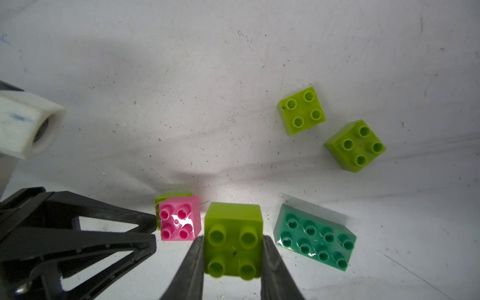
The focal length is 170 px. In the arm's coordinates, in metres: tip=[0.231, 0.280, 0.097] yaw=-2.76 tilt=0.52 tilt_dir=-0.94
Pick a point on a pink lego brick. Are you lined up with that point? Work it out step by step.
Pink lego brick: pixel (179, 210)
Spot straight below the gripper: (235, 245)
Error right in the image ~ -0.055 m
Error up in the image ~ 0.004 m
Image right, in the arm's axes = (cos(yaw), sin(yaw)) = (cos(-2.76), sin(-2.76)) = (-0.928, -0.372)
Image up, in the arm's axes = (-sin(yaw), cos(yaw)) = (0.372, -0.928)
Move = error right * image right + error up * image up = -0.055 * (-0.928, -0.372) + 0.004 * (0.372, -0.928) = (0.053, 0.017) m
Target = tip + move = (0.231, 0.280) + (0.053, 0.017) = (0.284, 0.297) m
Length of the move = sqrt(0.053**2 + 0.017**2) = 0.056 m
Lined up (within 0.02 m)? 0.056 >= 0.02, so no
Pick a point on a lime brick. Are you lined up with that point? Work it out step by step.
Lime brick: pixel (300, 110)
Spot straight below the gripper: (235, 245)
Error right in the image ~ 0.050 m
Error up in the image ~ 0.085 m
Image right, in the arm's axes = (cos(yaw), sin(yaw)) = (cos(-2.76), sin(-2.76)) = (-0.928, -0.372)
Image up, in the arm's axes = (-sin(yaw), cos(yaw)) = (0.372, -0.928)
Move = error right * image right + error up * image up = 0.050 * (-0.928, -0.372) + 0.085 * (0.372, -0.928) = (-0.015, -0.097) m
Target = tip + move = (0.231, 0.280) + (-0.015, -0.097) = (0.216, 0.183) m
Length of the move = sqrt((-0.015)**2 + (-0.097)**2) = 0.098 m
Lined up (within 0.02 m)? 0.098 >= 0.02, so no
